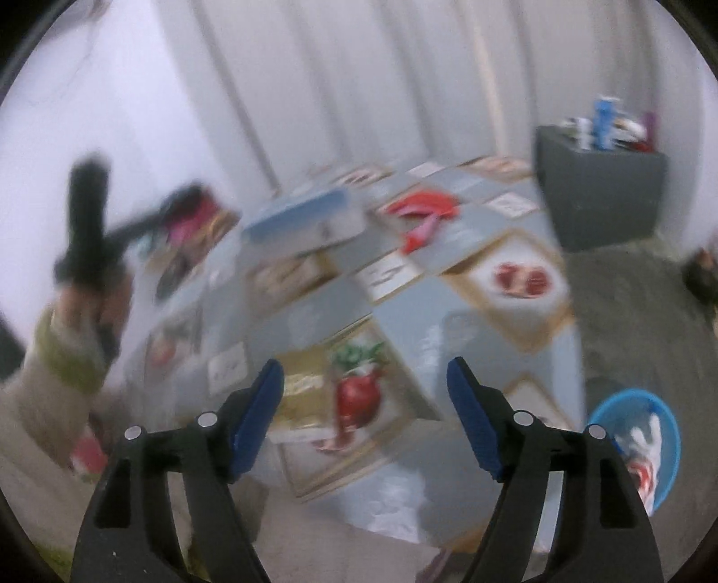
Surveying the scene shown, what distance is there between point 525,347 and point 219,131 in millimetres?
1578

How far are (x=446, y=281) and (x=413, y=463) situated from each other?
0.489 ft

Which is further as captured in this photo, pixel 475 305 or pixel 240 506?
pixel 475 305

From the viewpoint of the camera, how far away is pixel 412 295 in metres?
0.229

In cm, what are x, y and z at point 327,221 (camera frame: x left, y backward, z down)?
(5.6, -37.6, -10.1)

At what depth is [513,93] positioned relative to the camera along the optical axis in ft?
2.294

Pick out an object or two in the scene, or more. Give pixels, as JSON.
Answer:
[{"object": "carton", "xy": [305, 219]}, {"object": "blue basket", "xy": [637, 448]}, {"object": "pale sleeve", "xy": [67, 353]}]

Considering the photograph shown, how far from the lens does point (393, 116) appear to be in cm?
99.1

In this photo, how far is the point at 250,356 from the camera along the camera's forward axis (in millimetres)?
231

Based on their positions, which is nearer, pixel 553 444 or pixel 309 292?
pixel 553 444

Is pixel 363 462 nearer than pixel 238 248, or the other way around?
pixel 363 462

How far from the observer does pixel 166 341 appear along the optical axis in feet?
0.950

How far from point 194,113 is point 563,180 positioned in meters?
1.623

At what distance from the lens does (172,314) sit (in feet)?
1.090

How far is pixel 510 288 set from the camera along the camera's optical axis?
203mm

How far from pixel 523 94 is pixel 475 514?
1.141 metres

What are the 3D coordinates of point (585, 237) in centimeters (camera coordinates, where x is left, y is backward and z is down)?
(-78.9, -74.6, -19.9)

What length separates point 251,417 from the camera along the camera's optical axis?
7.5 cm
